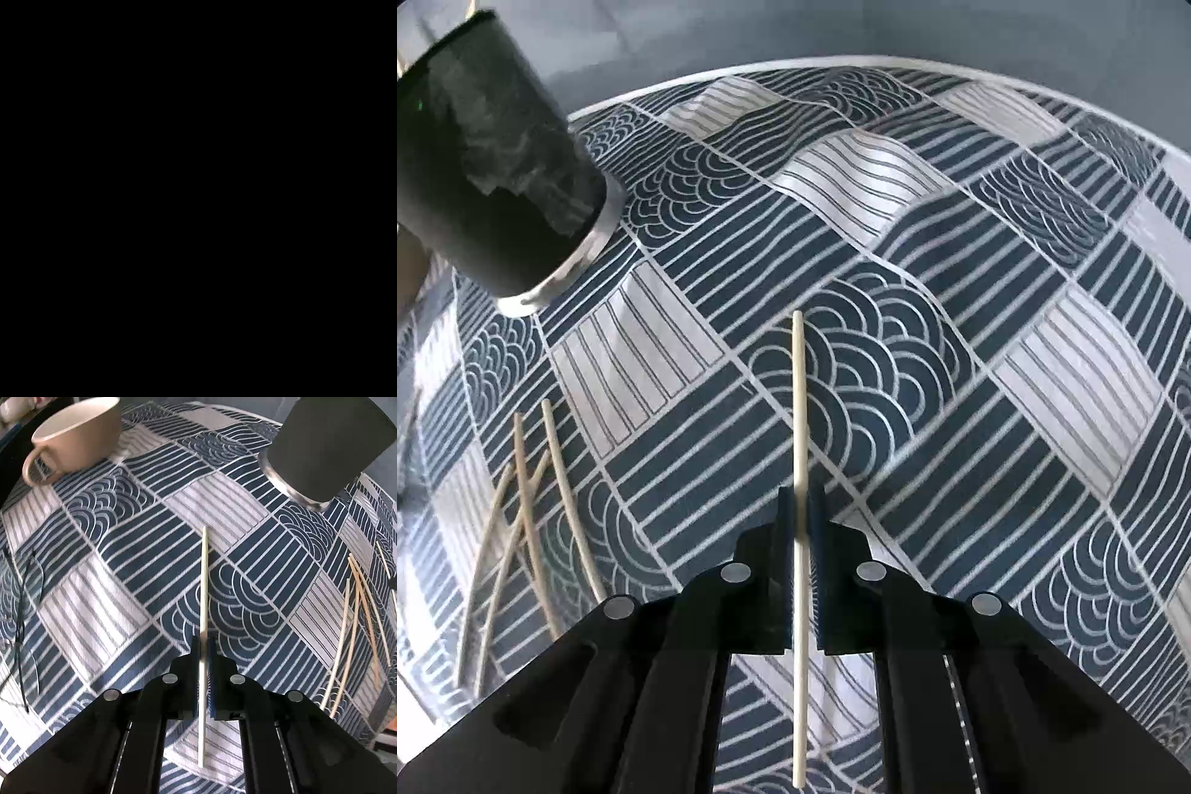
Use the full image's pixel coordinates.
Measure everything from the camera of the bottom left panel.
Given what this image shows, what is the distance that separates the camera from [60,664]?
10.8cm

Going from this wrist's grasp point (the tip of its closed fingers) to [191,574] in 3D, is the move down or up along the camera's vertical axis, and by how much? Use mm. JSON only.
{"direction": "up", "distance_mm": 51}

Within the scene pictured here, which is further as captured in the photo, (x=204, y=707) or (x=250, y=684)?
(x=204, y=707)

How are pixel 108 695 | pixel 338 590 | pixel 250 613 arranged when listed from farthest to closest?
pixel 338 590 > pixel 250 613 > pixel 108 695

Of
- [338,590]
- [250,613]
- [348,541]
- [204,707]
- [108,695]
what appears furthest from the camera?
[348,541]

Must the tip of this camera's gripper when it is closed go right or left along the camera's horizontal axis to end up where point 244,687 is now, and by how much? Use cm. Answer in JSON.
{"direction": "right", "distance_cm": 1.8}

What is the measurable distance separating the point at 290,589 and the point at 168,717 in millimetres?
138

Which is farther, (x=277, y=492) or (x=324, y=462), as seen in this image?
(x=277, y=492)

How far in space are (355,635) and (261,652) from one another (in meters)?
0.13

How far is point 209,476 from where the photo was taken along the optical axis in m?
0.16

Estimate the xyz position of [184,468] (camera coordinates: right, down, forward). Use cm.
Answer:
(-1.4, -13.0, 16.2)

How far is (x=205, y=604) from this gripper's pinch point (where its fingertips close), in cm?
2.9

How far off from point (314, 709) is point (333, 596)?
150 mm

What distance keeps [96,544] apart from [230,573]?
0.360ft

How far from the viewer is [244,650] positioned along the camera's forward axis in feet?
0.44

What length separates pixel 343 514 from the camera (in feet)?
0.64

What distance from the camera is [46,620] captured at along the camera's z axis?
11.3 cm

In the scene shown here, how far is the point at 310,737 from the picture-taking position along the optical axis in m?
0.04

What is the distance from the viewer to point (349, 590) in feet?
0.54

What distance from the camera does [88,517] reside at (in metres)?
0.14

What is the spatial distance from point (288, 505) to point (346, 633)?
0.15 metres

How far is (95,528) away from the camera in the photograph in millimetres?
135

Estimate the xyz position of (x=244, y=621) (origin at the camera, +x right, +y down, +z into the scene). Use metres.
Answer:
(0.034, 0.020, 0.138)

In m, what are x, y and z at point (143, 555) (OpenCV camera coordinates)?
(-0.042, -0.031, 0.136)

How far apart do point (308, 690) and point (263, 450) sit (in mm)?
289

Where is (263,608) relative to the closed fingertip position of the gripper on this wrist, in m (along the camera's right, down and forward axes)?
(0.050, -0.025, 0.012)

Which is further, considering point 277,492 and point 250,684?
point 277,492
